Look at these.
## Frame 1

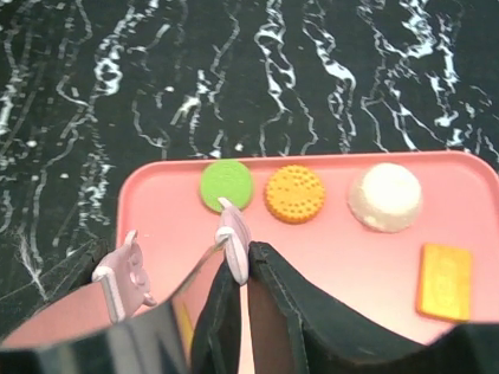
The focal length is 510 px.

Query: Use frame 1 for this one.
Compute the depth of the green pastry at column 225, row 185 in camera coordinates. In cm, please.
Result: approximately 42 cm
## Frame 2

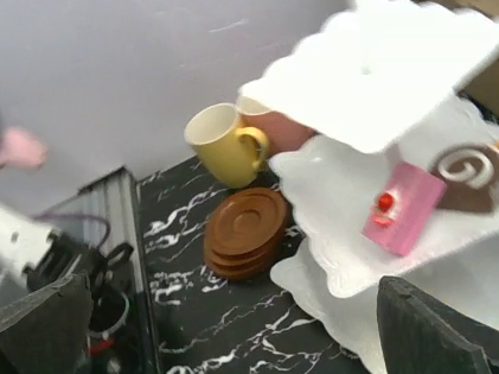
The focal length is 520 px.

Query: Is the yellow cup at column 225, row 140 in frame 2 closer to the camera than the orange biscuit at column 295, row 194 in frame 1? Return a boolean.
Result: false
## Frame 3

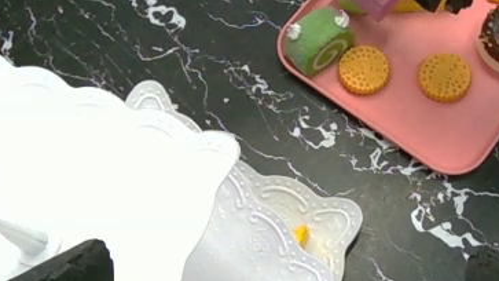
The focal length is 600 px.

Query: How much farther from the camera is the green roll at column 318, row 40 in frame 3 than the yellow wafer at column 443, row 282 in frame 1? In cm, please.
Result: 14 cm
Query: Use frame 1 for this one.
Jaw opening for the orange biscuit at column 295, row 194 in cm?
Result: approximately 5 cm
